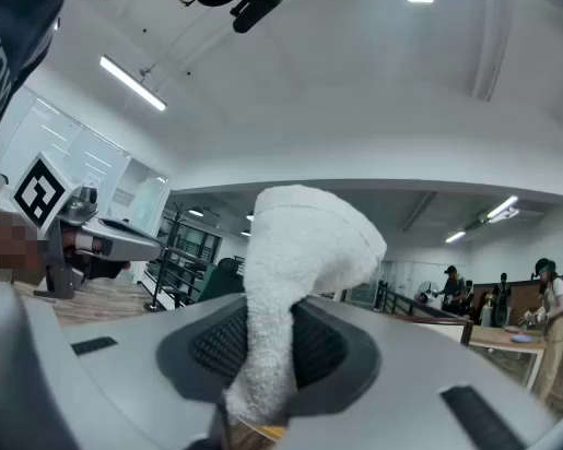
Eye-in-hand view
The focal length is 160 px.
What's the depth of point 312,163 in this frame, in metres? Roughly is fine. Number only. 1.7
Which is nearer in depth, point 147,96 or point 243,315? point 243,315
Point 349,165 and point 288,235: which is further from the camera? point 349,165
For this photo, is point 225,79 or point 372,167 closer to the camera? point 372,167
